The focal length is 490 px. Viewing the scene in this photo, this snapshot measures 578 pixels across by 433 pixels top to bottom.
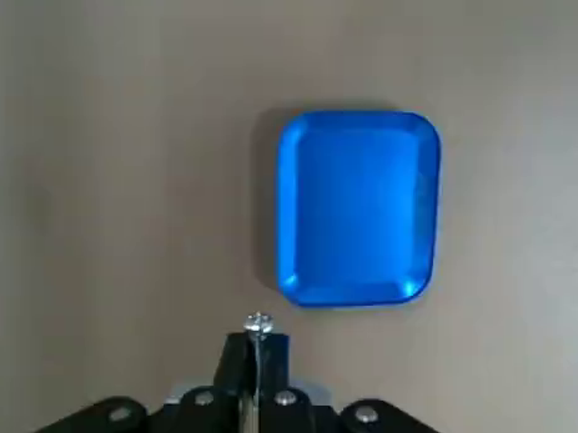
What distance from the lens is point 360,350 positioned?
29.3 centimetres

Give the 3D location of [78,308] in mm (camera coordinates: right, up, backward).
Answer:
(-118, -51, -270)

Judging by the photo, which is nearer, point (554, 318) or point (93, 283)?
point (93, 283)

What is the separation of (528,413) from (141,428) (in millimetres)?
295

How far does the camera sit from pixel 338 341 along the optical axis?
0.954 feet

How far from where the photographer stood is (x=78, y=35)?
0.239m

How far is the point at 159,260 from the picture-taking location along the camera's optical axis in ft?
0.881

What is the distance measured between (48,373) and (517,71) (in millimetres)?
315

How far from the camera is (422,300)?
0.290 meters

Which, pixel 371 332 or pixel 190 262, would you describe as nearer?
pixel 190 262

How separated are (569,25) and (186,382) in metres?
0.296

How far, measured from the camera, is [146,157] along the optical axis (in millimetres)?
256

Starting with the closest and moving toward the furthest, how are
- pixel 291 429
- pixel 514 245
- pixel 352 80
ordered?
pixel 291 429 < pixel 352 80 < pixel 514 245

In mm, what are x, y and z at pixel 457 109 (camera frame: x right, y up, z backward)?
(94, 60, -268)

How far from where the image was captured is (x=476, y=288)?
0.293m

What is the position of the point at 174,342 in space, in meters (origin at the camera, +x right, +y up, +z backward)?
(-0.066, -0.072, -0.280)

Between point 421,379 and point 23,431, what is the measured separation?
238 millimetres

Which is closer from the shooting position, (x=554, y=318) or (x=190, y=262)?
(x=190, y=262)

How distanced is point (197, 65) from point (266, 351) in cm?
16.4

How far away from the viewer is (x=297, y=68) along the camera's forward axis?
0.254 metres

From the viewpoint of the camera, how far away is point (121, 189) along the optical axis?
258 mm

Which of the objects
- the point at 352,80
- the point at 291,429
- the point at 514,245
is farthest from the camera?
the point at 514,245

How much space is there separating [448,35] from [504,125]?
0.060 m
